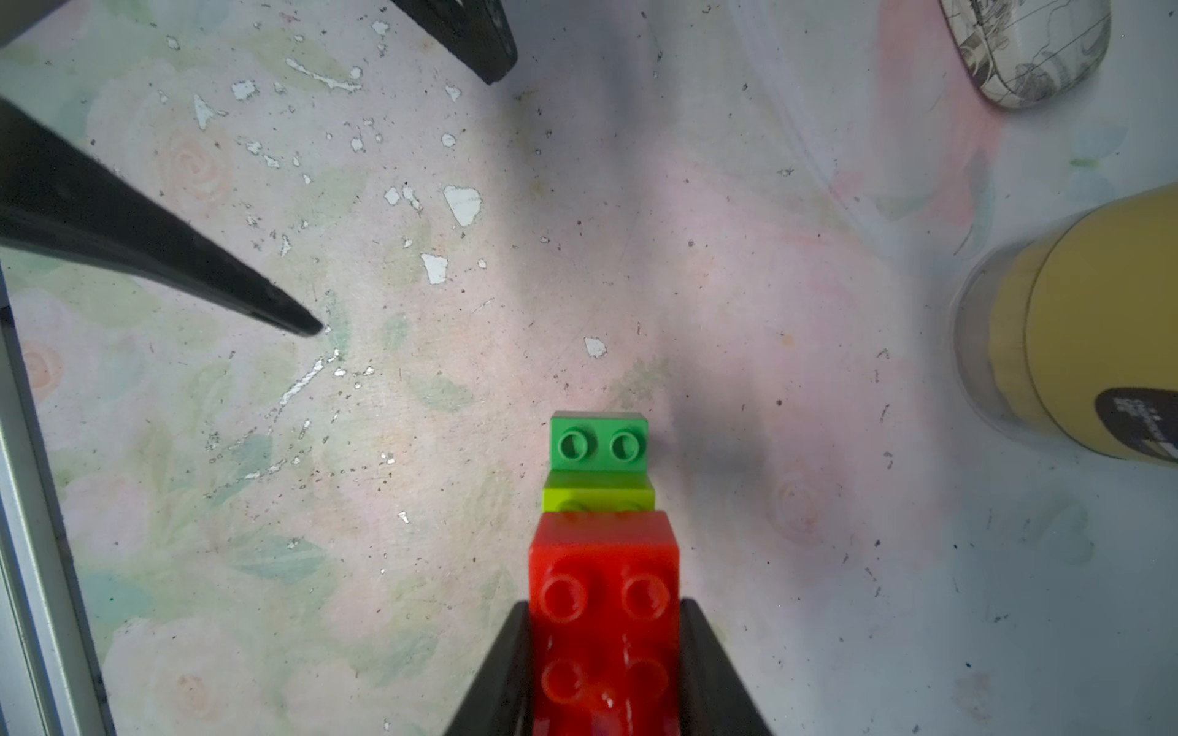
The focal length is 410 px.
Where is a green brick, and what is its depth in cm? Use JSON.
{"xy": [599, 443], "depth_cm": 10.9}
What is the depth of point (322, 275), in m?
0.226
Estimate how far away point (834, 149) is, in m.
0.234
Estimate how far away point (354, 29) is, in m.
0.222
